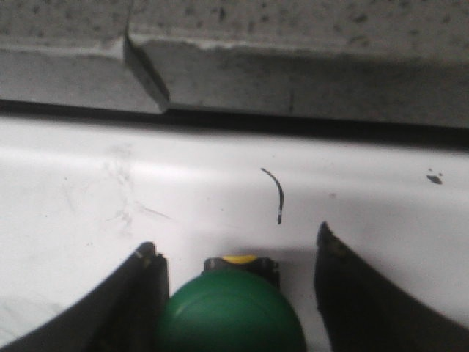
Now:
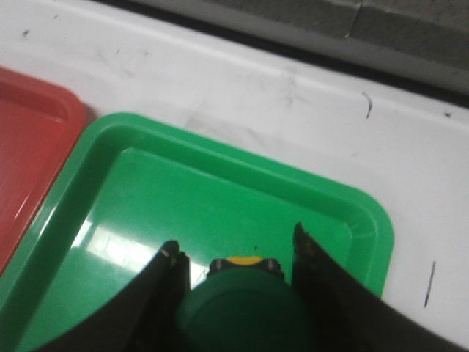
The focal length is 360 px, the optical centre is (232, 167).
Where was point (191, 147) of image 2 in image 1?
out of view
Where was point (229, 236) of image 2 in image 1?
out of view
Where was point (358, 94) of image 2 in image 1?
[253, 173]
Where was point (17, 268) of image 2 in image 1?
out of view
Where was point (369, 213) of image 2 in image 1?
out of view
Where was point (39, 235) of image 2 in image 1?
out of view
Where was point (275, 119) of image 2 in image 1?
[104, 267]
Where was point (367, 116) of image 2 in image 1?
[278, 218]
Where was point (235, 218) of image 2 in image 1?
out of view
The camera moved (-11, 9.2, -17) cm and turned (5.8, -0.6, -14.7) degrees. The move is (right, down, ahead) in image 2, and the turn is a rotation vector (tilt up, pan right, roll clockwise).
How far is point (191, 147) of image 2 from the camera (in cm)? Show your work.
Same point in image 1: out of view, so can't triangulate
Estimated depth ≈ 29.6 cm
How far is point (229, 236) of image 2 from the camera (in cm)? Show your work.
Same point in image 1: out of view, so can't triangulate
Estimated depth ≈ 30.1 cm
